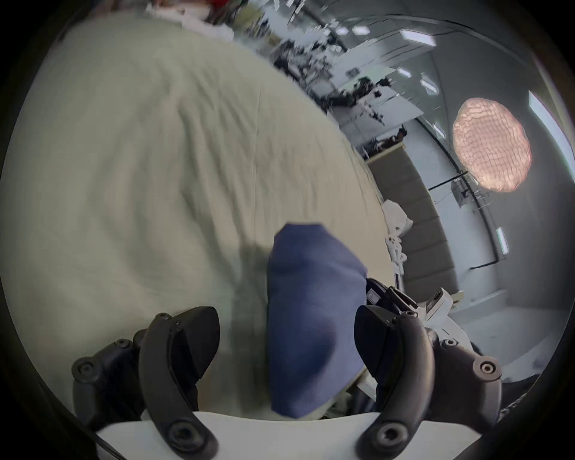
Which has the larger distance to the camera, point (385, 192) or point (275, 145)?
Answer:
point (385, 192)
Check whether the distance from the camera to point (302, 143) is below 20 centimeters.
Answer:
no
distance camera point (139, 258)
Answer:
about 7 centimeters
